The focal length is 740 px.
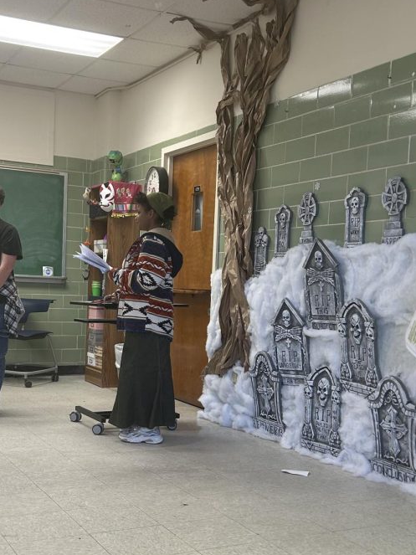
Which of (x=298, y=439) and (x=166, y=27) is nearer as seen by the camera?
(x=298, y=439)

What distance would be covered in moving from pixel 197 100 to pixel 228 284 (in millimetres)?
1558

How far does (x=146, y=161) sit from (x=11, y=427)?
2.79 metres

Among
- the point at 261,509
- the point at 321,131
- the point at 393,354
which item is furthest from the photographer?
the point at 321,131

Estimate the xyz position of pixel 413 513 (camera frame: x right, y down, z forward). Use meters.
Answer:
(0.84, 0.96, 2.99)

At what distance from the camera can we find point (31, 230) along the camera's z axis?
6.94 m

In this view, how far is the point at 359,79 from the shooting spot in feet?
13.1

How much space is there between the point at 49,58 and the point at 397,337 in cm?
389

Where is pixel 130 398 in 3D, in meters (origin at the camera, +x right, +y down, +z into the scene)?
(-0.44, 0.68, 4.07)

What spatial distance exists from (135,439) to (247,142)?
2.01 m

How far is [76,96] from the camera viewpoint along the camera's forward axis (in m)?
7.17

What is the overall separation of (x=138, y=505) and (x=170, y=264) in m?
1.56

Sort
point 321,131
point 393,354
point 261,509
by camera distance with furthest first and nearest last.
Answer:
point 321,131 > point 393,354 > point 261,509

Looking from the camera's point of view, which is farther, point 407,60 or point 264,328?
point 264,328

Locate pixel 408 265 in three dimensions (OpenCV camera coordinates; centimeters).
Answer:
(94, -5, 352)

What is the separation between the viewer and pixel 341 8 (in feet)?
13.7

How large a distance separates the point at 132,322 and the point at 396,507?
173cm

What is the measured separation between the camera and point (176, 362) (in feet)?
19.2

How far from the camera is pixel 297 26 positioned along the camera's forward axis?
14.9 feet

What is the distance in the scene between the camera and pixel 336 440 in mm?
3900

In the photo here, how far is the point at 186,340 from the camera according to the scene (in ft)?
18.7

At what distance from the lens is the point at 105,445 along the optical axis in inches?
157

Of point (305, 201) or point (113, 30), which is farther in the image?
point (113, 30)
